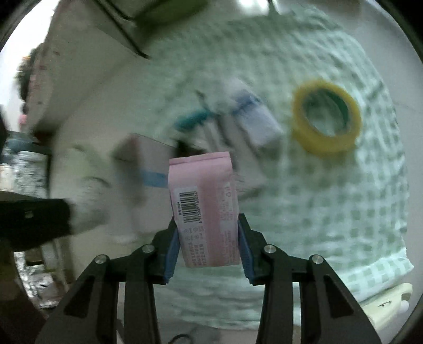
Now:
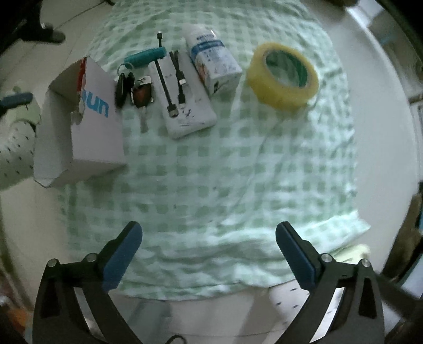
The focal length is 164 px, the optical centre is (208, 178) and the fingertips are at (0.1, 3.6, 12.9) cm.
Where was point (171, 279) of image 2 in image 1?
[223, 313]
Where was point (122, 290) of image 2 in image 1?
[180, 316]
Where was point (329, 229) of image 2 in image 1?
[372, 273]
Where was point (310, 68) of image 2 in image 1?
[350, 101]
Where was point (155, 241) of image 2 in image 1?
[213, 283]
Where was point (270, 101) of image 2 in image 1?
[316, 152]
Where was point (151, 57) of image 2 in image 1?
[196, 119]
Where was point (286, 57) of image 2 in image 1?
[325, 95]
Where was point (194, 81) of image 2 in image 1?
[241, 145]
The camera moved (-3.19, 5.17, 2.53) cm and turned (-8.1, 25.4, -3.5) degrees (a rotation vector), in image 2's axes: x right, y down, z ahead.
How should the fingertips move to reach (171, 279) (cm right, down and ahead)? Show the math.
In image 1: (223, 313)
Lens distortion: too large to triangulate
Depth ≈ 21.5 cm
Right of the camera ≈ -5.9 cm
Down from the camera ≈ 15.7 cm
From the fingertips = (right, down, depth) − fingertips = (-5.9, 15.7, 21.5) − (0.1, 3.6, 12.9) = (-6.0, 12.1, 8.6) cm
If I closed now, would that point be between the fingertips? no
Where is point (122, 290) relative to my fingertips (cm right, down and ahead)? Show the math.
In image 1: (180, 316)
Lens distortion: too large to triangulate
Depth ≈ 21.2 cm
Right of the camera ≈ -15.6 cm
Down from the camera ≈ 20.2 cm
From the fingertips = (right, down, depth) − fingertips = (-15.6, 20.2, 21.2) − (0.1, 3.6, 12.9) = (-15.7, 16.6, 8.3) cm
If I closed now, would that point be between the fingertips? no
